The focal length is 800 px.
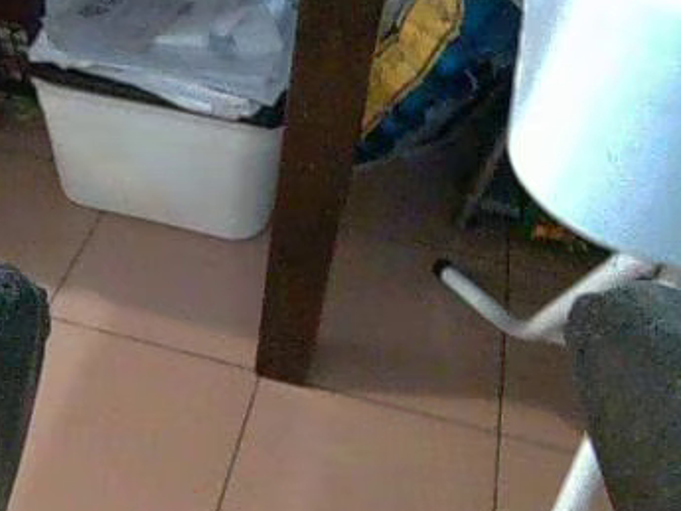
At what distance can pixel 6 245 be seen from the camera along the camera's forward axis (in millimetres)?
1033

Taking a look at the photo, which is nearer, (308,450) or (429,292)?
(308,450)

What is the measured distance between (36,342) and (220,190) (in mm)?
921

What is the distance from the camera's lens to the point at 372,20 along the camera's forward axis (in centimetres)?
61.2

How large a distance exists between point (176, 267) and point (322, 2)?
1.719ft

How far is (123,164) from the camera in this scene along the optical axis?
1.011m

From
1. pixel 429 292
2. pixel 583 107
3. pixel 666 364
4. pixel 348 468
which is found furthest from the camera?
pixel 429 292

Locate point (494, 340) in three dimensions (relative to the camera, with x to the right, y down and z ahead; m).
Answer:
(0.185, 0.105, 1.032)

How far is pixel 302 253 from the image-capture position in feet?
2.610

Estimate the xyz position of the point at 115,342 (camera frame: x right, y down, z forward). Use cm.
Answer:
(-27.2, 10.5, 94.7)

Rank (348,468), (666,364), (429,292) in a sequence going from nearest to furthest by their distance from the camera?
(666,364)
(348,468)
(429,292)

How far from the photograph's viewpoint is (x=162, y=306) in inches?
39.24

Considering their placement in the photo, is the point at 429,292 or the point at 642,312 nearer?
the point at 642,312

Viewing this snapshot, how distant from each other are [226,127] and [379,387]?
1.155 ft

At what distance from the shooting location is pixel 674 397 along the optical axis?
86mm

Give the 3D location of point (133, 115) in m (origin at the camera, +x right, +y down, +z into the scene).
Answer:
(-0.247, -0.167, 0.937)

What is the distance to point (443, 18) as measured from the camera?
84.0 cm

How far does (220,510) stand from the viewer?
83.4 centimetres

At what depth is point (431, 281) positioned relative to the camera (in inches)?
42.87

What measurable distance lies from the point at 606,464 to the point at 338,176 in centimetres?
63.3

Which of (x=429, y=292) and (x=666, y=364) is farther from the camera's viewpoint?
(x=429, y=292)

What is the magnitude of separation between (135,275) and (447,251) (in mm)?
423
